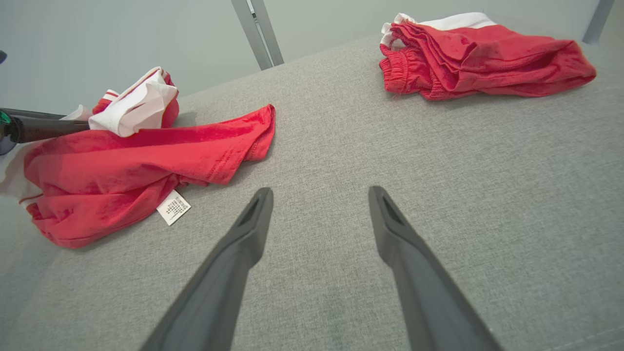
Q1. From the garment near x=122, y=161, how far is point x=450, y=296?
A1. 10.8 inches

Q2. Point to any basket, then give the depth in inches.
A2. not in this picture

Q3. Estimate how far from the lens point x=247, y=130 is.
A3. 11.1 inches

